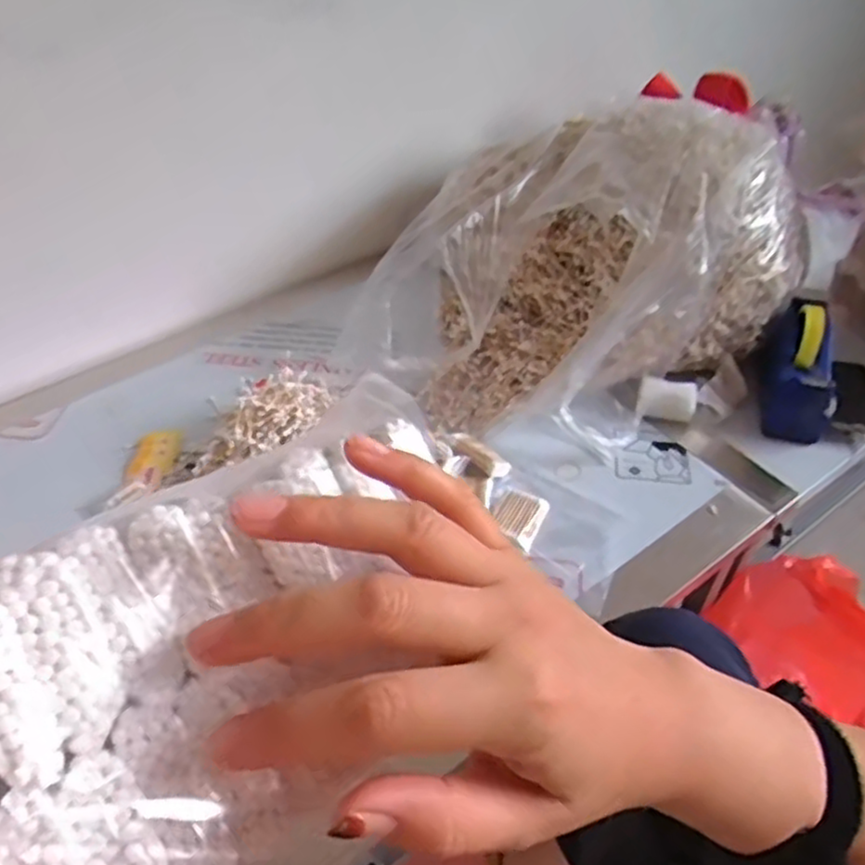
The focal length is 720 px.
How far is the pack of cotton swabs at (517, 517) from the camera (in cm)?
84.1
